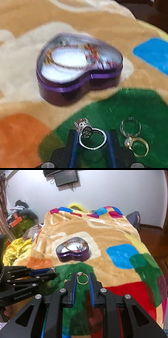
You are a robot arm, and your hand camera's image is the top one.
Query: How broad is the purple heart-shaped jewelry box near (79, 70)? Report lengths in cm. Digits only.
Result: 9.5
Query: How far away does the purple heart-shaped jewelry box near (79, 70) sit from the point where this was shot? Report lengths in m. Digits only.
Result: 0.183
